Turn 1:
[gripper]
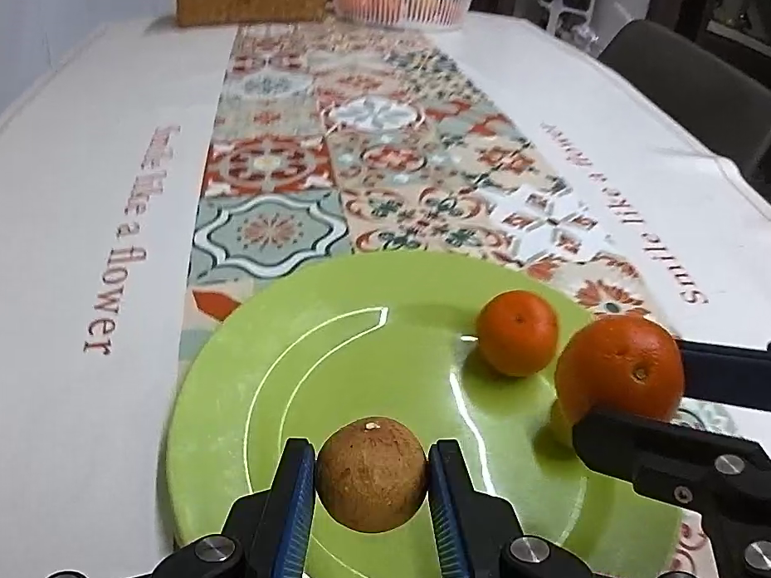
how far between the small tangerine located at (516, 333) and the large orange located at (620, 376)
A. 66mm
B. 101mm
B.
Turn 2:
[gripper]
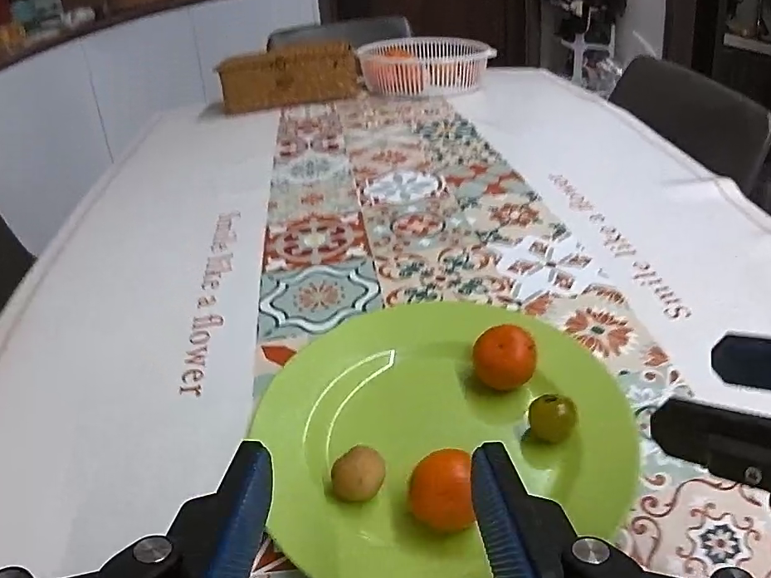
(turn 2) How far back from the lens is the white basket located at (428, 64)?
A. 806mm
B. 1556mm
A.
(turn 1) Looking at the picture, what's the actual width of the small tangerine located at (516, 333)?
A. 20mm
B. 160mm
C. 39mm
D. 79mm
C.
